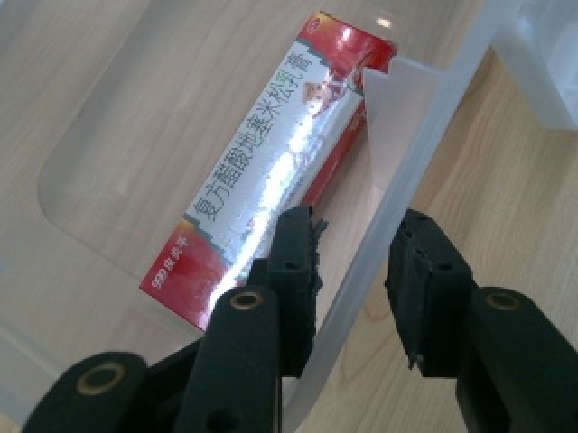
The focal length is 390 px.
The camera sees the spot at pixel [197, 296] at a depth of 156mm.
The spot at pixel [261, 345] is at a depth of 62mm.
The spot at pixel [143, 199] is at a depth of 201mm.
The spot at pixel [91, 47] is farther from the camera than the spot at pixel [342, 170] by 47mm.
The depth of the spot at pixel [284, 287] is 78mm.
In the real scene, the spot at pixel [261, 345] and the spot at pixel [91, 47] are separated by 231mm, point to point.
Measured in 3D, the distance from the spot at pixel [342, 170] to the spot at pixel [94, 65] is 154mm.
